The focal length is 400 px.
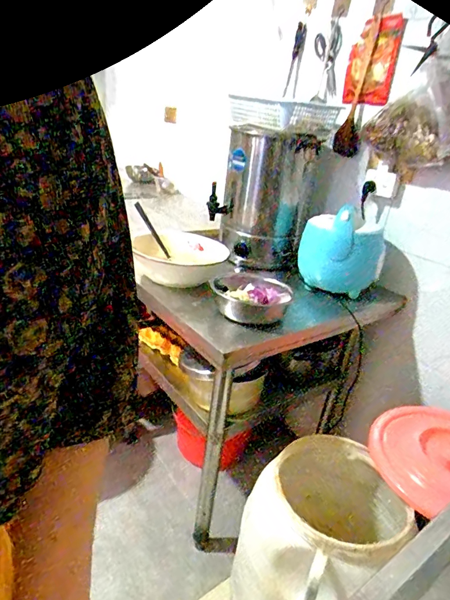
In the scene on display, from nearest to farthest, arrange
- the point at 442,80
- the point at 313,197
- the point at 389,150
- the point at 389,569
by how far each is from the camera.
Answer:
1. the point at 389,569
2. the point at 442,80
3. the point at 389,150
4. the point at 313,197

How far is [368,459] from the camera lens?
1022mm

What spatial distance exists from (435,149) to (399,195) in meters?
0.20

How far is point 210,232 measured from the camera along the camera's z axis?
136.6 cm

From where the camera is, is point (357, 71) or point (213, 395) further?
point (357, 71)

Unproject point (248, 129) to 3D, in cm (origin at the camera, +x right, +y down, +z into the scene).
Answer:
(6.9, -49.8, 118.1)

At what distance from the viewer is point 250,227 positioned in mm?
1289

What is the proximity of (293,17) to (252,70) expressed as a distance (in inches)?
7.93

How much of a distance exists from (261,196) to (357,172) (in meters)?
0.29

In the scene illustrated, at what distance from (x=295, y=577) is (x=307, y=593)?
0.03 metres

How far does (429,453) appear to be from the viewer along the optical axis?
96.6cm

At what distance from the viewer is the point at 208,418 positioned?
3.582ft

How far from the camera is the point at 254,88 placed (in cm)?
141.0

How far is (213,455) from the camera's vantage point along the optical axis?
3.555 ft

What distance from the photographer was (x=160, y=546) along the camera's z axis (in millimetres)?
1255

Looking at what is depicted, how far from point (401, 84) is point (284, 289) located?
63.0 centimetres

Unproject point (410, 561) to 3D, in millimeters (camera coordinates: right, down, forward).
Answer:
(299, 422, 651)

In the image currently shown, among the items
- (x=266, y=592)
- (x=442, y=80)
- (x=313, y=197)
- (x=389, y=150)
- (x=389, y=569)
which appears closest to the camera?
(x=389, y=569)

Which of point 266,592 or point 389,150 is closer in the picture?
point 266,592

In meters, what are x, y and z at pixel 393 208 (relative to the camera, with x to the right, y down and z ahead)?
(0.480, -0.260, 1.150)

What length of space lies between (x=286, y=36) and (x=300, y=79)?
0.16 meters

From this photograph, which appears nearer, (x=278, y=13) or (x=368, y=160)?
(x=368, y=160)

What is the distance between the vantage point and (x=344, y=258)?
112.2 centimetres
